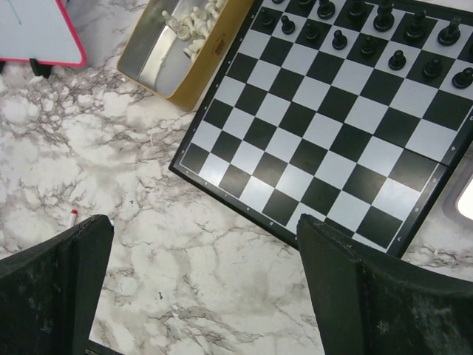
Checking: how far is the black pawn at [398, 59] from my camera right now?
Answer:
12.4 inches
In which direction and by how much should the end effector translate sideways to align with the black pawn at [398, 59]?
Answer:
7.4 inches to the right
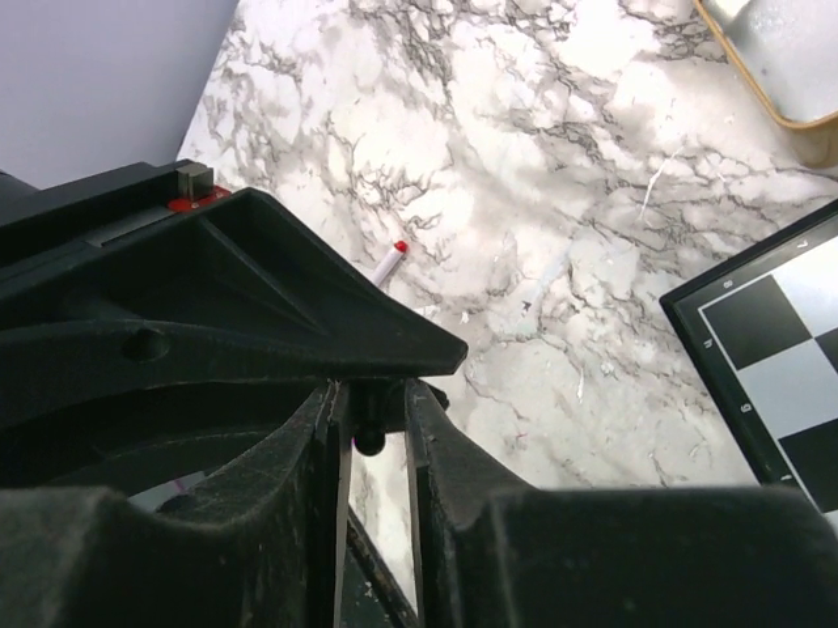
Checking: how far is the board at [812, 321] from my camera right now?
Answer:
9.1 inches
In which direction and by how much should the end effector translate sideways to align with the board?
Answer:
6.9 inches to the right
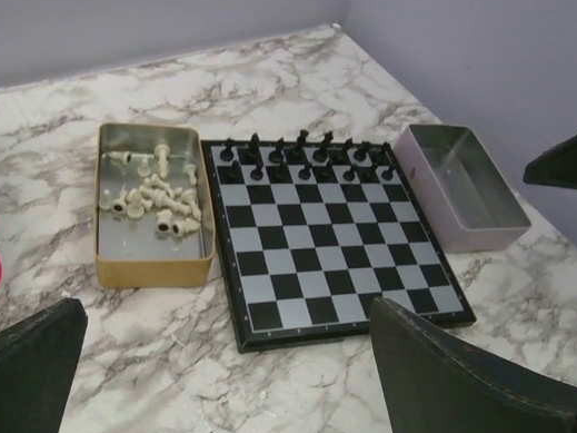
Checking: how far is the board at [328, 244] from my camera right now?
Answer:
22.1 inches
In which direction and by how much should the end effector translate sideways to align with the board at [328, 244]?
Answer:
4.0 inches to the right
